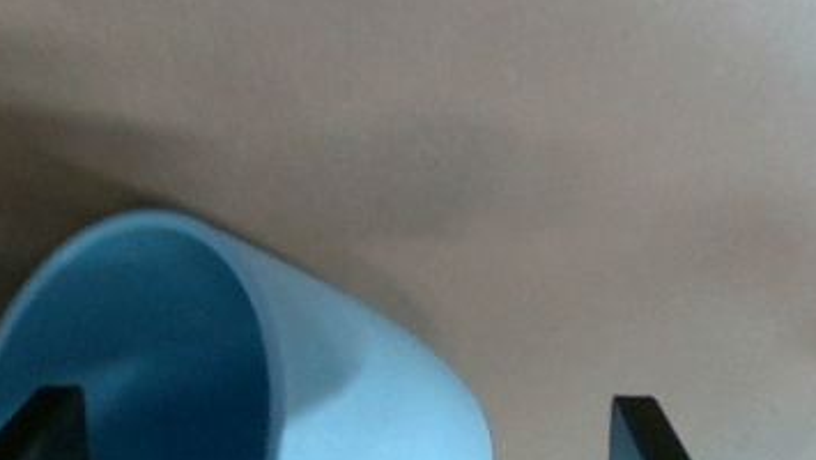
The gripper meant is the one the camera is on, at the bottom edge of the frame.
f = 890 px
fingertips to the cup at <355, 435> ... 0.3 cm
